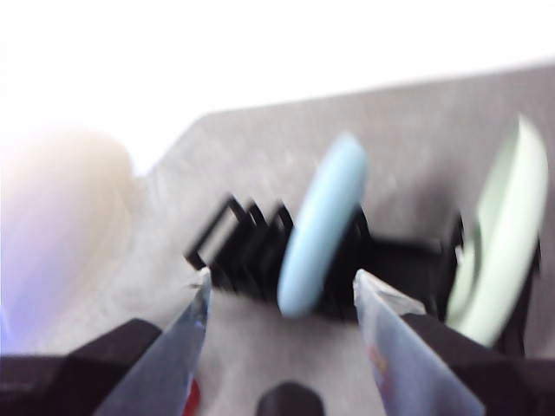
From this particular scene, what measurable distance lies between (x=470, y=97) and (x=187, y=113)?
75.8 cm

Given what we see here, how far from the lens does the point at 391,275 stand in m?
0.455

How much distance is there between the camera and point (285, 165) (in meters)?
0.712

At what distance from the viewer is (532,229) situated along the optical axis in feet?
0.831

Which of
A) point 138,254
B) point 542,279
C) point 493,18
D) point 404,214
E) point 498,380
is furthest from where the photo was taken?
point 138,254

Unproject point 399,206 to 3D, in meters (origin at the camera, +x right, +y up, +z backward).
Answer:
(0.155, 0.000, -0.529)

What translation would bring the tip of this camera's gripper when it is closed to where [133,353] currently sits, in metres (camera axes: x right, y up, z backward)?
(-0.031, -0.004, 0.054)

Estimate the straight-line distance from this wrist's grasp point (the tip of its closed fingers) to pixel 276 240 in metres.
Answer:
0.419

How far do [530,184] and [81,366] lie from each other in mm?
268

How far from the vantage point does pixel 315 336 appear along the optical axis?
449 millimetres

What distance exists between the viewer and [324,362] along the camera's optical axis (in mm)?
423

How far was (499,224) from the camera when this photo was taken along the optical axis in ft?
0.790

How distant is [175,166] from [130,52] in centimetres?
35.7

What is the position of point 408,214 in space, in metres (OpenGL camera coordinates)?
(0.162, -0.010, -0.513)

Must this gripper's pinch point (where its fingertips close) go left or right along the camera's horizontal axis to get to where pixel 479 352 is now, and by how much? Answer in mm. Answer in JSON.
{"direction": "right", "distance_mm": 41}

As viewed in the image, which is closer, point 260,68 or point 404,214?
point 404,214

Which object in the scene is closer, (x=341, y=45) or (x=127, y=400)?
(x=127, y=400)

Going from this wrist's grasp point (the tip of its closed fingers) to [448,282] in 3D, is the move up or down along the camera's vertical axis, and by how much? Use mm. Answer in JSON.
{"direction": "down", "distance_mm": 46}

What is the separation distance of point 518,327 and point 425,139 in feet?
1.176

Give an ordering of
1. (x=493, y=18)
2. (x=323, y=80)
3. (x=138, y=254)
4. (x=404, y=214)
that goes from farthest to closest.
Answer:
(x=323, y=80)
(x=138, y=254)
(x=493, y=18)
(x=404, y=214)

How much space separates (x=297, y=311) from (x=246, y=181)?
386 millimetres

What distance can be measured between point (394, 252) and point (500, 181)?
0.152 m

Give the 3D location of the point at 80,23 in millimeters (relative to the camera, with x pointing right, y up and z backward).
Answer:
(-496, 446, -953)

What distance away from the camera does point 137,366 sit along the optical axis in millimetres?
78

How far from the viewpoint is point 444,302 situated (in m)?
0.360

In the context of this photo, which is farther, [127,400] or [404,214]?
[404,214]

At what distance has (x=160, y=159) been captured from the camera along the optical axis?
0.976m
